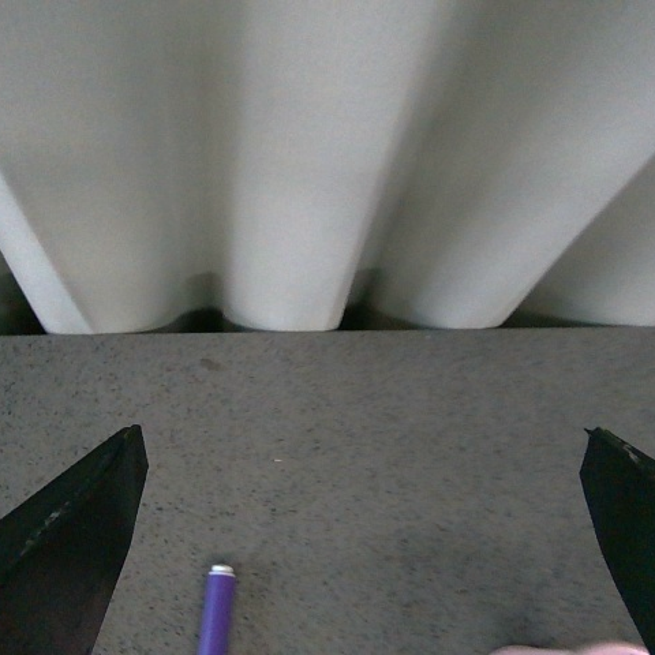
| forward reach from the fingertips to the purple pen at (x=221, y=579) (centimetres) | 12.9 |
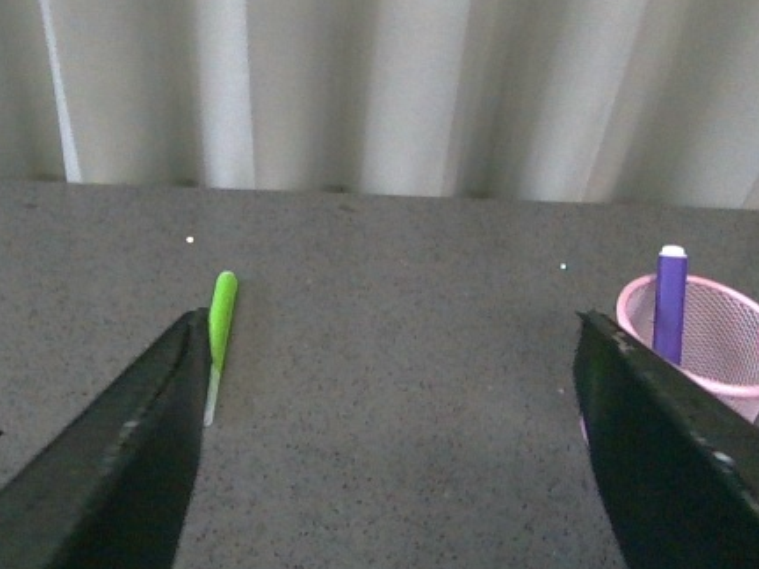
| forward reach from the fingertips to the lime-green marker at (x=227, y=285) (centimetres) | 33.9 |
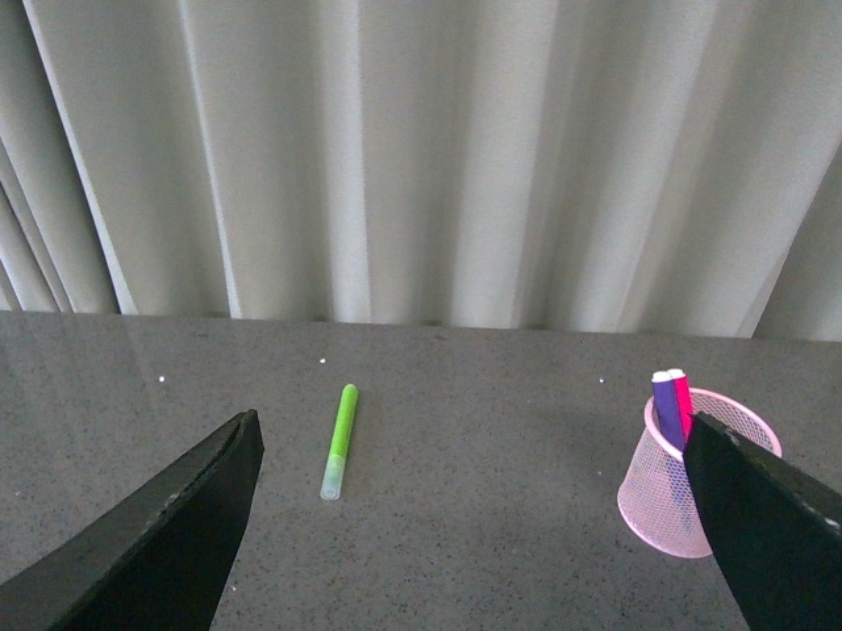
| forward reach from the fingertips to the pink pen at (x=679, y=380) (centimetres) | 22.7 |
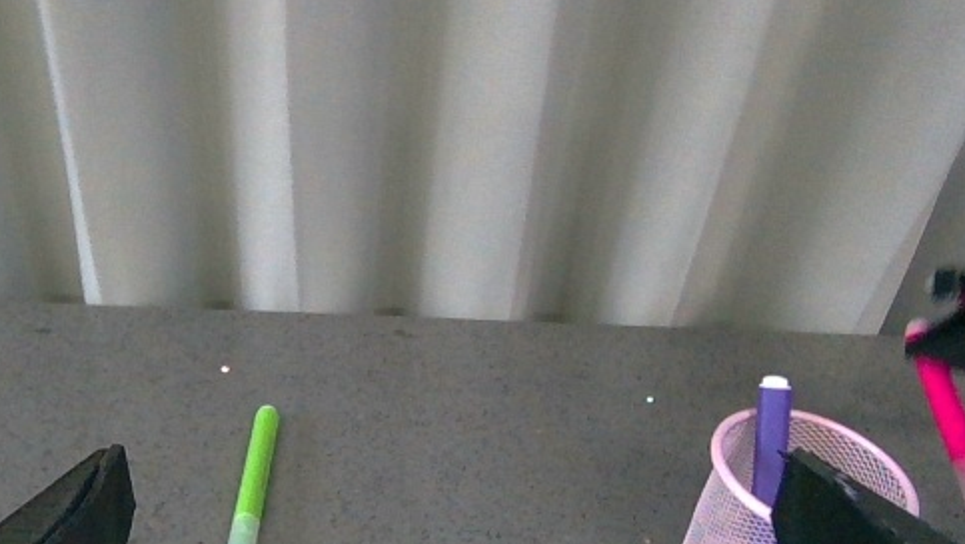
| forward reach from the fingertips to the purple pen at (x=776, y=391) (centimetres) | 24.8 |
